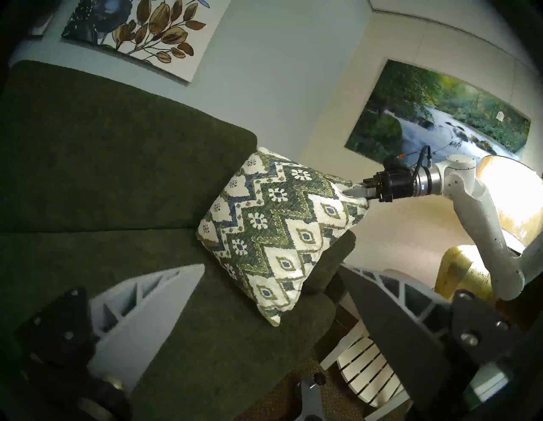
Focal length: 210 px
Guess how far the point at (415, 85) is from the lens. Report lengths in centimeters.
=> It's 131.1 cm away.
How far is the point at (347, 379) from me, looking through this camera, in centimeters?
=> The depth is 92.0 cm.
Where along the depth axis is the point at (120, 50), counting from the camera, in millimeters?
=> I'd estimate 633 mm.
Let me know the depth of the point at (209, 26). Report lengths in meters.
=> Estimated at 0.797 m.
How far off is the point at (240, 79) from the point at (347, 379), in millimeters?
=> Just about 1705 mm.
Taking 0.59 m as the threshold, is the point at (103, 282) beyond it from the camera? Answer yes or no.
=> no
